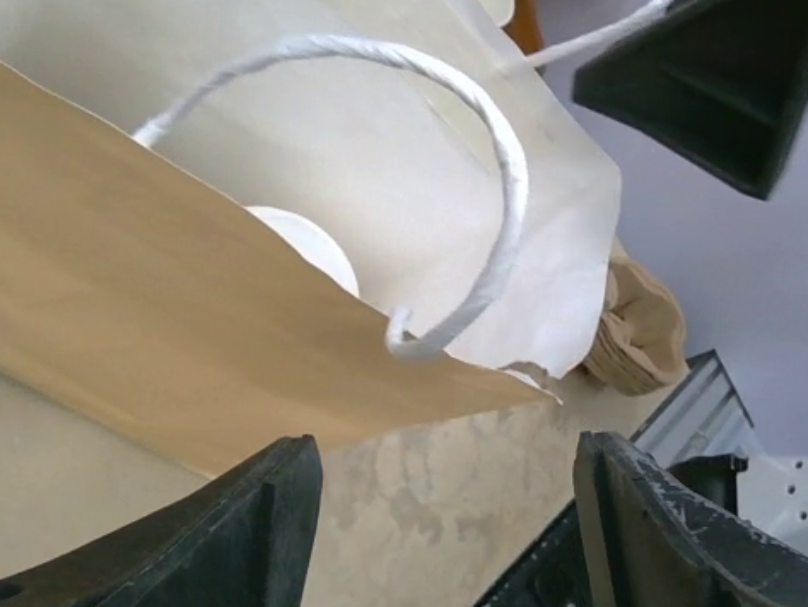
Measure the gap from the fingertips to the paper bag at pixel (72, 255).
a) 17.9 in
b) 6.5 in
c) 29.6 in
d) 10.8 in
b
